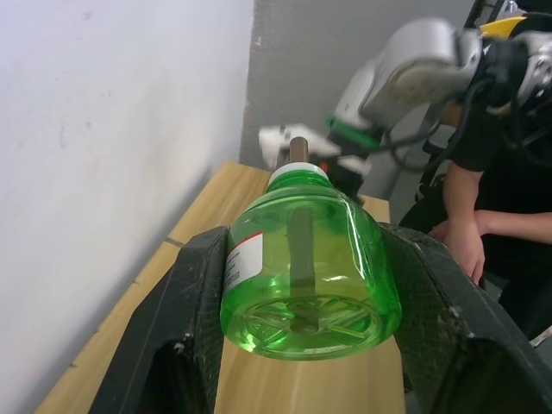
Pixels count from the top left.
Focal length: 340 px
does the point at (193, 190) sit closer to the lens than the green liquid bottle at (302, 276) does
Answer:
No
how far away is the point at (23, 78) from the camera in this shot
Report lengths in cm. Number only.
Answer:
19.4
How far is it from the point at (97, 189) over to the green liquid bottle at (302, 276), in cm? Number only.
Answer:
26.2
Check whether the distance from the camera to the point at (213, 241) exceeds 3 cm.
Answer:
Yes
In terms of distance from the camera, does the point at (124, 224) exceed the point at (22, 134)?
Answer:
Yes
